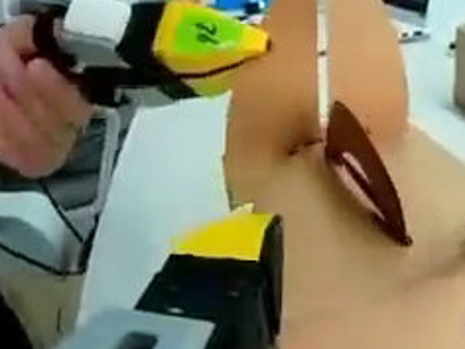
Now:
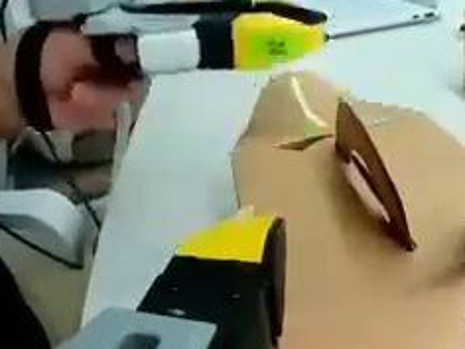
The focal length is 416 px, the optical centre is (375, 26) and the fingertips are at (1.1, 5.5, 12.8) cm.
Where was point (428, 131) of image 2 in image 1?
[420, 142]
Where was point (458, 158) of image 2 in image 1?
[450, 167]
